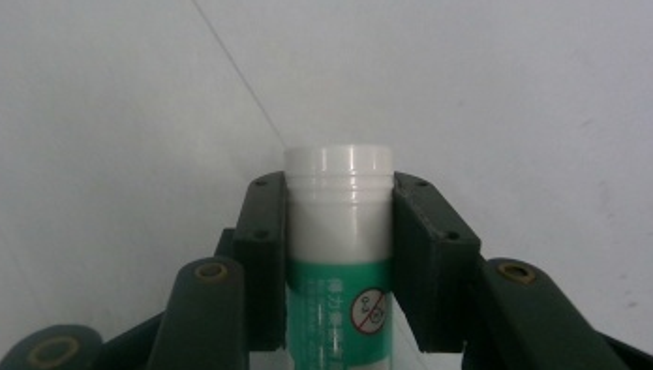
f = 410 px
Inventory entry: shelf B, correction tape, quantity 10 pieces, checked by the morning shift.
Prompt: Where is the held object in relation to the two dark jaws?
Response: It is between the two jaws, with one on its left and one on its right.

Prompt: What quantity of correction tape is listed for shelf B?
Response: The entry lists 10 pieces of correction tape.

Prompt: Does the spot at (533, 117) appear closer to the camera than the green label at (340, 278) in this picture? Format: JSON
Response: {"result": false}

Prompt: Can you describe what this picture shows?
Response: A dark two-fingered gripper is holding a small white and green cylindrical container in front of a plain pale surface with a thin line on it.

